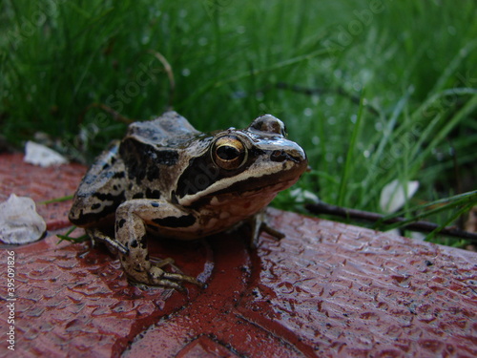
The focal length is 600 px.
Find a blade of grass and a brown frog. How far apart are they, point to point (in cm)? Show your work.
Blade of grass: pixel (350, 153), depth ~ 17.5 cm
Brown frog: pixel (183, 186), depth ~ 15.0 cm
Difference in the image plane ~ 4.7 cm
Depth difference = 17.5 - 15.0 = 2.5 cm
Distance = sqrt(difference in the image plane**2 + depth difference**2) = sqrt(4.7**2 + 2.5**2) = 5.3 cm
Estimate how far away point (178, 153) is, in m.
0.153
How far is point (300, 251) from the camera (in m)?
0.148
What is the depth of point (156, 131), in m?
0.165
